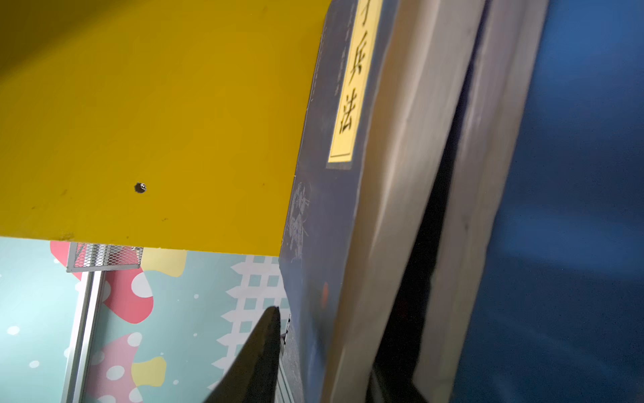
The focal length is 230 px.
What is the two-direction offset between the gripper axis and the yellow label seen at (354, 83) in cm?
1.4 cm right and 8.5 cm up

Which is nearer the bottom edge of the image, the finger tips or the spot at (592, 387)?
the spot at (592, 387)

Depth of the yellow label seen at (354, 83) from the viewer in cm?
9.0 cm

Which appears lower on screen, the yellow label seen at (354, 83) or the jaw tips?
the jaw tips

